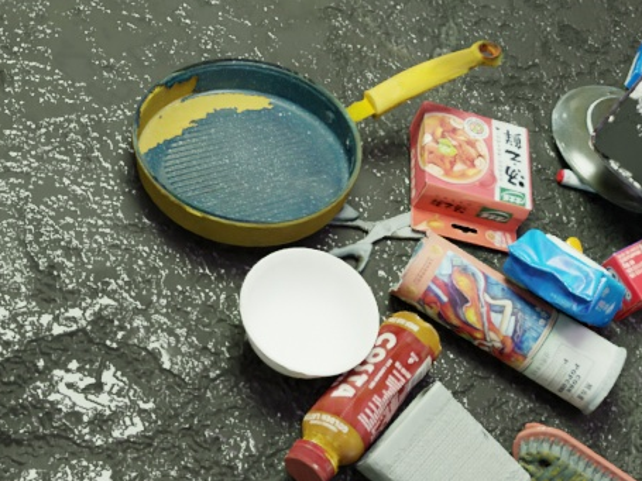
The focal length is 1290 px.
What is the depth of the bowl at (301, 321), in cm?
109.4
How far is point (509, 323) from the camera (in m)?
1.146
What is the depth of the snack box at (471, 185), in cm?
125.4
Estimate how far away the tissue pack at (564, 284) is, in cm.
118.6
